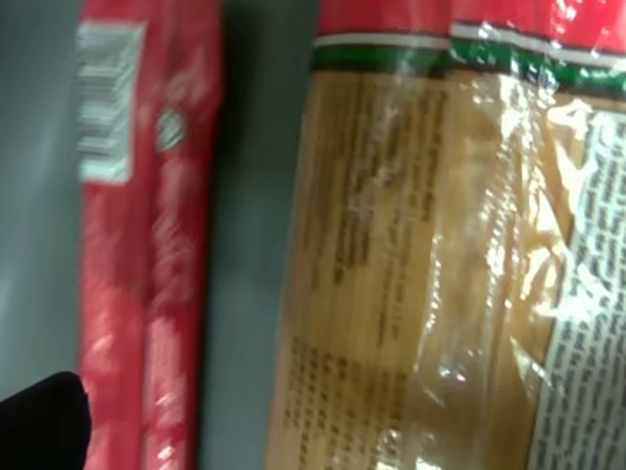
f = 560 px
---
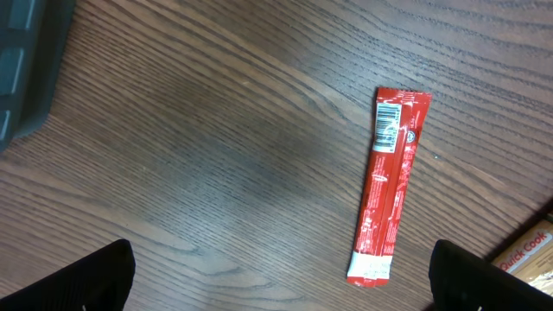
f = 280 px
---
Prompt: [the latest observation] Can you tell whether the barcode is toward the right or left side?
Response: right

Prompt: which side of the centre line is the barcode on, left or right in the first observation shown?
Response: left

